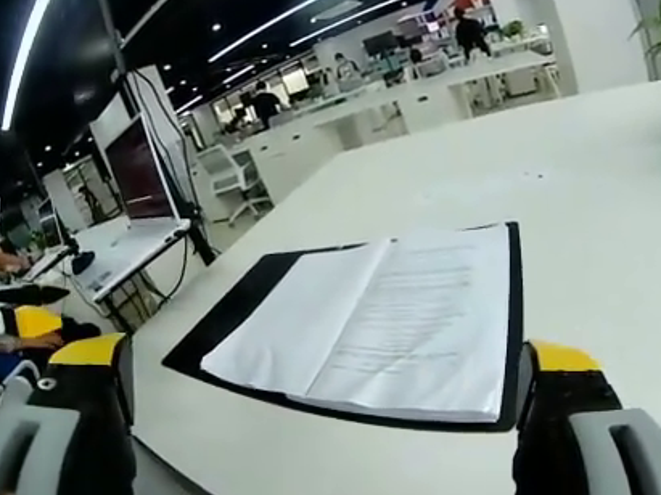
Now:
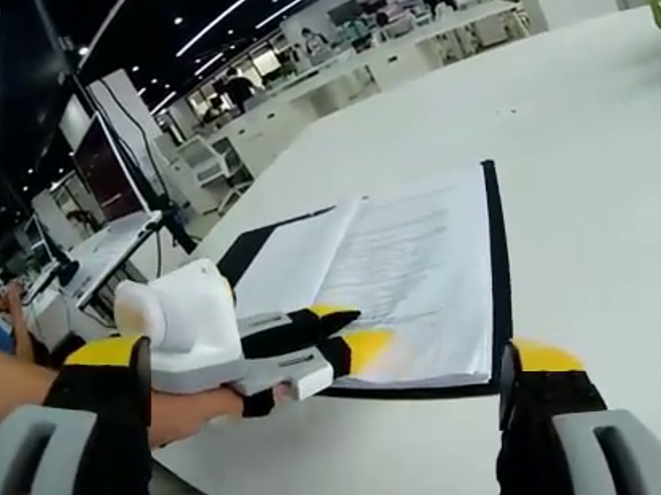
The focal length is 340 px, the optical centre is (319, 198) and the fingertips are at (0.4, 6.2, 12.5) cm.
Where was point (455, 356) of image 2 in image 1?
[470, 394]
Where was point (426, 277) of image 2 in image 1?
[450, 323]
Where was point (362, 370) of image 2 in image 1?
[383, 398]
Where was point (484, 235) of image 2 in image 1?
[504, 292]
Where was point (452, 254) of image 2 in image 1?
[474, 306]
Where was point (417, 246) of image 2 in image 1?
[442, 293]
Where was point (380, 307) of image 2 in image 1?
[404, 343]
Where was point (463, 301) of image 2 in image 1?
[482, 348]
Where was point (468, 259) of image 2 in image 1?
[488, 312]
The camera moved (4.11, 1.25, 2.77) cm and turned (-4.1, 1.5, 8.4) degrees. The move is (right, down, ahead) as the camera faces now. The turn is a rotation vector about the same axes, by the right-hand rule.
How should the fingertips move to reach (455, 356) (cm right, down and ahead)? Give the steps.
Same point in image 1: (470, 394)
Lens distortion: too large to triangulate
Depth by eye ~ 20.7 cm
Right of the camera ~ 9.5 cm
Down from the camera ~ 11.1 cm
Offset = (right, down, depth) - fingertips = (9.5, 11.1, 20.7) - (0.4, 6.2, 12.5) = (9.1, 4.9, 8.2) cm
Would closing now pinch that exact spot? no
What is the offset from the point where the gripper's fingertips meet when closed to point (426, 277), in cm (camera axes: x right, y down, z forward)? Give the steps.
Same point in image 1: (450, 323)
Lens distortion: too large to triangulate
Depth by eye ~ 29.2 cm
Right of the camera ~ 9.7 cm
Down from the camera ~ 7.1 cm
Offset = (right, down, depth) - fingertips = (9.7, 7.1, 29.2) - (0.4, 6.2, 12.5) = (9.3, 0.9, 16.7) cm
Would closing now pinch that exact spot? no
